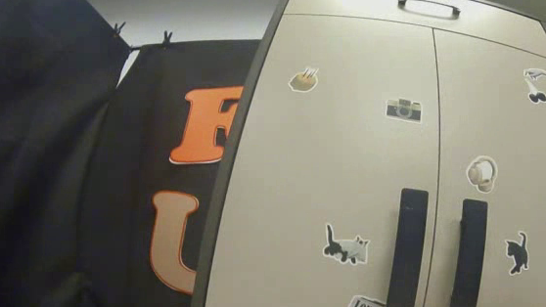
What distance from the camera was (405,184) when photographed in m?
0.336

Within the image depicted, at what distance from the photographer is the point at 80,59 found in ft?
2.705

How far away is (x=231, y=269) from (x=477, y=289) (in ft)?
0.896

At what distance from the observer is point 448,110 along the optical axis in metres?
0.368

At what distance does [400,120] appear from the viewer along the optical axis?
37.3cm

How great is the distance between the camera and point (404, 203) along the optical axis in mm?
293

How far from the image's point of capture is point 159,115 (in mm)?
970

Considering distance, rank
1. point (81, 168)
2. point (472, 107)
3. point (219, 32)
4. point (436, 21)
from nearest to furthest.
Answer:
point (472, 107) → point (436, 21) → point (81, 168) → point (219, 32)

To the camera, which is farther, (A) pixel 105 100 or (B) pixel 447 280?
(A) pixel 105 100

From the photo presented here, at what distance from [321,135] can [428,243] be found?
19.4 cm

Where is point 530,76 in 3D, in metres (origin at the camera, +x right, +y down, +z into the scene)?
(0.403, -0.168, 0.367)

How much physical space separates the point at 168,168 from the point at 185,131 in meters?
0.137

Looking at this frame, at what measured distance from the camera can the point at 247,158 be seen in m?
0.389

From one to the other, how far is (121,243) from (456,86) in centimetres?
88.6

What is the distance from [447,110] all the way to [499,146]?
8.8cm

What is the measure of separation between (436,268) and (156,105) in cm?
97.0

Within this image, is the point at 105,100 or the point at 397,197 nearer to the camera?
the point at 397,197

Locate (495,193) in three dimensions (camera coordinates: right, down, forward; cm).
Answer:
(27.0, 4.4, 31.0)

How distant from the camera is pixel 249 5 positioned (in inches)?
55.86

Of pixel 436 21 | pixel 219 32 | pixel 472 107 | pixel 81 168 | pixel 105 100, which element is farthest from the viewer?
pixel 219 32

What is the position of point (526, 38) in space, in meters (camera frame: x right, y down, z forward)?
(0.449, -0.277, 0.404)

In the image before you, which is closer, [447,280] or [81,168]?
[447,280]

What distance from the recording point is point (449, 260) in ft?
0.947
